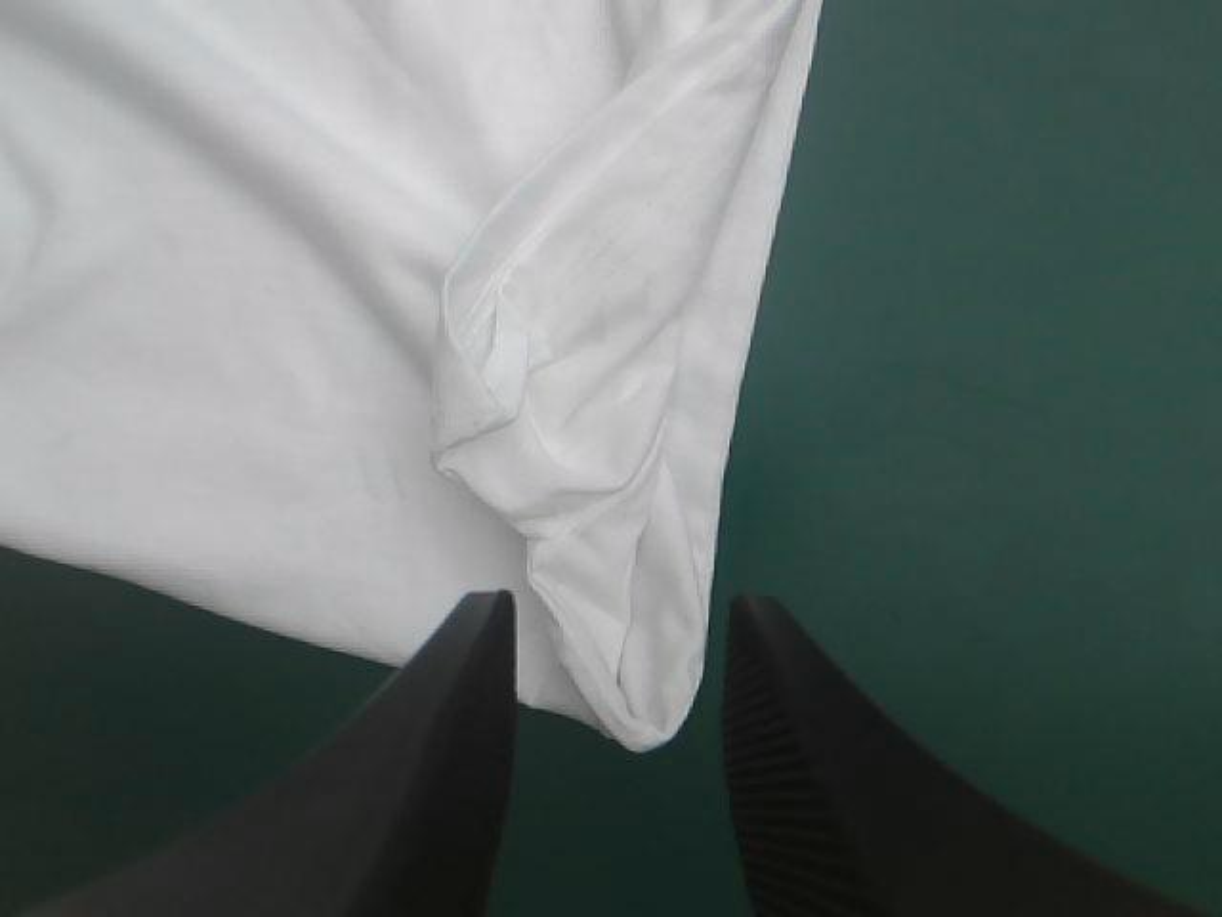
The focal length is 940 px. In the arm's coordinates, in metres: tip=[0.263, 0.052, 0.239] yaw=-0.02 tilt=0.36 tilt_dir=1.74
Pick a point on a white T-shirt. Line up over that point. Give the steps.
White T-shirt: at (337, 253)
Spot straight below the gripper: (648, 519)
Offset right in the image ≈ -0.095 m
Offset up in the image ≈ 0.076 m
Image right, in the arm's axes = (cos(yaw), sin(yaw)) = (cos(-0.02), sin(-0.02)) = (1.000, -0.020)
Image up, in the arm's axes = (-sin(yaw), cos(yaw)) = (0.020, 1.000)
Move = offset right × image right + offset up × image up = -0.095 × (1.000, -0.020) + 0.076 × (0.020, 1.000) = (-0.093, 0.078) m
New position = tip + move = (0.263, 0.052) + (-0.093, 0.078) = (0.170, 0.130) m
Distance to move = √((-0.093)² + 0.078²) = 0.121 m
Lined up already (within 0.02 m)? 0.121 ≥ 0.02, so no
